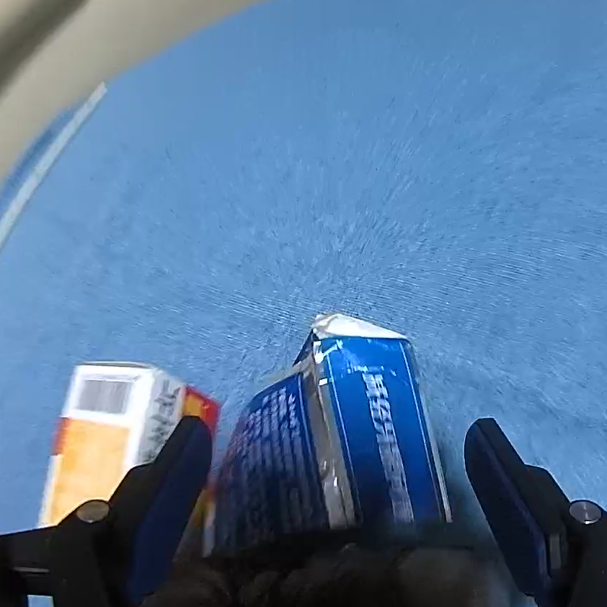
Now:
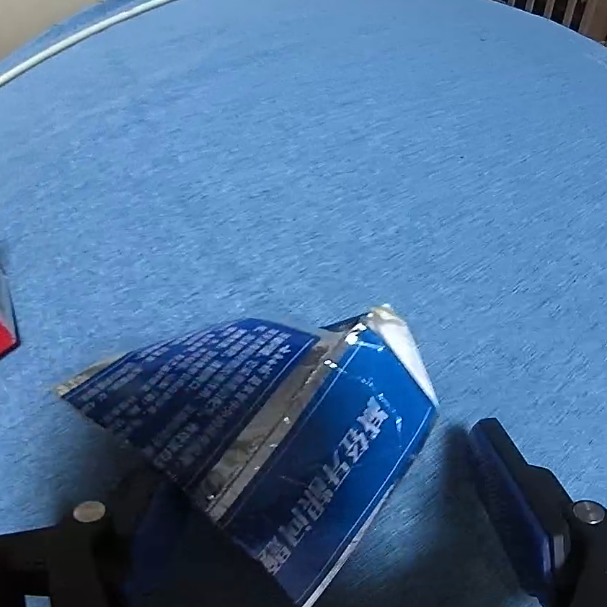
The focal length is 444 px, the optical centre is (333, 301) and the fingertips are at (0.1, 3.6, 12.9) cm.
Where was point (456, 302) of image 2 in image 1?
[426, 251]
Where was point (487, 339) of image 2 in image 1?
[463, 264]
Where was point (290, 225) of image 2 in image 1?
[279, 268]
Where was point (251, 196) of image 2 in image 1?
[238, 265]
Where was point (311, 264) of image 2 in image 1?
[311, 288]
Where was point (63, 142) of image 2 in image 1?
[64, 309]
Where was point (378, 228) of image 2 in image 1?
[341, 232]
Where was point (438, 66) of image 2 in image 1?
[309, 74]
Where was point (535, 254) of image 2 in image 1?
[463, 181]
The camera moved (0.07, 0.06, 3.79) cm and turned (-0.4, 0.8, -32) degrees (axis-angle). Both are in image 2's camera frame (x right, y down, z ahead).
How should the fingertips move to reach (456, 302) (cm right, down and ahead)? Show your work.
Same point in image 1: (426, 251)
Lens distortion: small
Without the rotation = (426, 251) rotated by (0.4, -0.8, 32) degrees = (433, 303)
Shift in x = 433 - 456 = -23 px
Pixels from centre = 433 - 333 = 100 px
Depth = (focal length * move right - pixels from centre * move ahead) / shift = (444 * 0.07 - 100 * 3.79) / (-23) = (31.08 - 379) / (-23) = -347.92 / (-23) = 15.1 cm
Right of the camera = (x - centre x) * depth / focal length = (456 - 333) * 15.1 / 444 = 4.2 cm
Down from the camera = (y - centre y) * depth / focal length = (302 - 301) * 15.1 / 444 = 0.0 cm
From the fingertips = (right, down, depth) - fingertips = (4.2, 0.0, 15.1) - (0.1, 3.6, 12.9) = (4.1, -3.6, 2.2) cm
If I closed now, would that point be between the fingertips? no
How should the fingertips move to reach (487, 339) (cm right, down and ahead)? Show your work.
Same point in image 1: (463, 264)
Lens distortion: small
Without the rotation = (463, 264) rotated by (0.4, -0.8, 32) degrees = (457, 334)
Shift in x = 457 - 487 = -30 px
Pixels from centre = 457 - 333 = 124 px
Depth = (focal length * move right - pixels from centre * move ahead) / shift = (444 * 0.07 - 124 * 3.79) / (-30) = (31.08 - 469.96) / (-30) = -438.88 / (-30) = 14.6 cm
Right of the camera ≈ 5.3 cm
Down from the camera ≈ 1.3 cm
From the fingertips = (right, down, depth) - fingertips = (5.3, 1.3, 14.6) - (0.1, 3.6, 12.9) = (5.2, -2.3, 1.7) cm
If I closed now, would that point be between the fingertips? no
